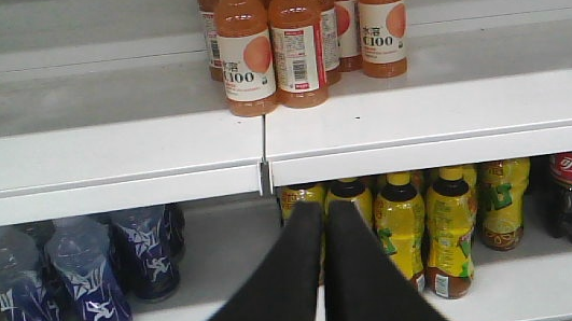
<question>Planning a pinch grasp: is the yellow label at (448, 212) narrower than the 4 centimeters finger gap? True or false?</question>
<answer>false</answer>
